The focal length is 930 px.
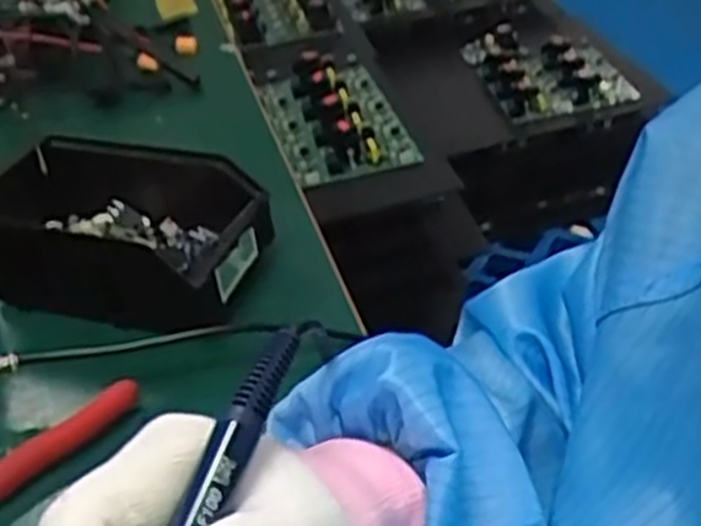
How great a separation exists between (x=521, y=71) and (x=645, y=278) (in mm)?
1580

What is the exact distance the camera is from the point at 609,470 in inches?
12.21

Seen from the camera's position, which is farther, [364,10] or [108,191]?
[364,10]

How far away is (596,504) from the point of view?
12.22 inches

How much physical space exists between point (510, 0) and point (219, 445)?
81.09 inches

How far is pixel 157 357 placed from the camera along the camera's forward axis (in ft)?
1.654

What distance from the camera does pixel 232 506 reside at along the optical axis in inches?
9.45

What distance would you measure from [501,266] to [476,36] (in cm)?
56.6

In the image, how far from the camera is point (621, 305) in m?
0.313

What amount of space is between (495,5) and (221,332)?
1799mm

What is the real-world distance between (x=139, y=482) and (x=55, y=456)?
23.6cm

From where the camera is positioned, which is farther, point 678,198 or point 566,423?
point 566,423

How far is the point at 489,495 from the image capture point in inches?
12.09

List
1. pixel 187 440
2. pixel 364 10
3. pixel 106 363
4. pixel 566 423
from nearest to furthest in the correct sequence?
pixel 187 440
pixel 566 423
pixel 106 363
pixel 364 10

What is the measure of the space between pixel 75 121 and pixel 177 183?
28.7 centimetres

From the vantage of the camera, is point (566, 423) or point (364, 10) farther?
point (364, 10)

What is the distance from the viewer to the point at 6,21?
882 millimetres

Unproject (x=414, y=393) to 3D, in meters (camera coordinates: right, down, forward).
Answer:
(0.020, 0.041, 0.289)

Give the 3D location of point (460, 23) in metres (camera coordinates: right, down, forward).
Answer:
(0.257, -0.555, 2.154)

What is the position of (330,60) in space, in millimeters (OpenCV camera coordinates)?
(-30, -305, 1401)

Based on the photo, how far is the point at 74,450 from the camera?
0.465 metres

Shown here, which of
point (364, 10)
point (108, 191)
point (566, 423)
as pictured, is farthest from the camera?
point (364, 10)

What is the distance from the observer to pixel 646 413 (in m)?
0.300
